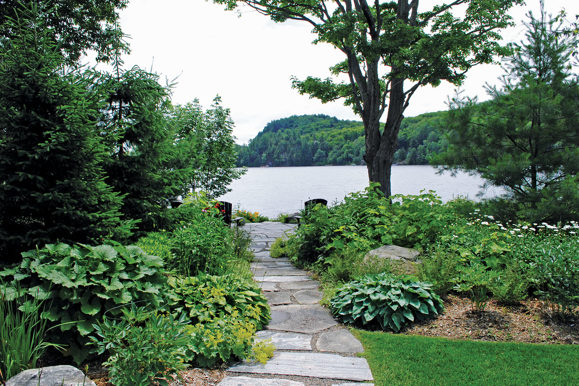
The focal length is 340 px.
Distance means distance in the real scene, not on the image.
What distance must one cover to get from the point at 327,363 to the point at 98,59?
12.1 meters

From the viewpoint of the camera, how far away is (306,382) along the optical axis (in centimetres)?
241

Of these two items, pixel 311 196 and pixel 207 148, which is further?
pixel 311 196

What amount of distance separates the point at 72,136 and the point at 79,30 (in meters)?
9.28

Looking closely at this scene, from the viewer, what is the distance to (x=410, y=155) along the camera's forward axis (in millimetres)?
33281

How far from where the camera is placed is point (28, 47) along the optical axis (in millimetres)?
3209

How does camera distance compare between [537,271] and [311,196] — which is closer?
[537,271]

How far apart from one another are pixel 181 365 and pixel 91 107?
2977 mm

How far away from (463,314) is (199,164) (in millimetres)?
4603

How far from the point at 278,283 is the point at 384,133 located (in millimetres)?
6870

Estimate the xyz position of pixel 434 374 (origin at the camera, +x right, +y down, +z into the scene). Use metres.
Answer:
(1.10, 1.38, 2.57)

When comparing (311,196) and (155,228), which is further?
(311,196)

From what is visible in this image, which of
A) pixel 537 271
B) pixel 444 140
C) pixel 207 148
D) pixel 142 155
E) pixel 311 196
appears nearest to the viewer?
pixel 537 271

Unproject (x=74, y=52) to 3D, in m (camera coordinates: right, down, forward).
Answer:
(-6.21, -4.07, 9.78)

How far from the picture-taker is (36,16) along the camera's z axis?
11.0 ft

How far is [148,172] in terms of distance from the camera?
4.51 metres

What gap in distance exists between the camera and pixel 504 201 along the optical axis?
667 cm

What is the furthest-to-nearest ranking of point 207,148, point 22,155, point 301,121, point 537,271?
point 301,121
point 207,148
point 537,271
point 22,155

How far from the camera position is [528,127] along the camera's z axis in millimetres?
6559

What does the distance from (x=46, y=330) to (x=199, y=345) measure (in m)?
1.03

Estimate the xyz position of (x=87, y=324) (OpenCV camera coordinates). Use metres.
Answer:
(-1.40, 0.91, 2.36)

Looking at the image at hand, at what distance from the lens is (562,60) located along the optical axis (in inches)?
264

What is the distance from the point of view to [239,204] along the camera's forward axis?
1230cm
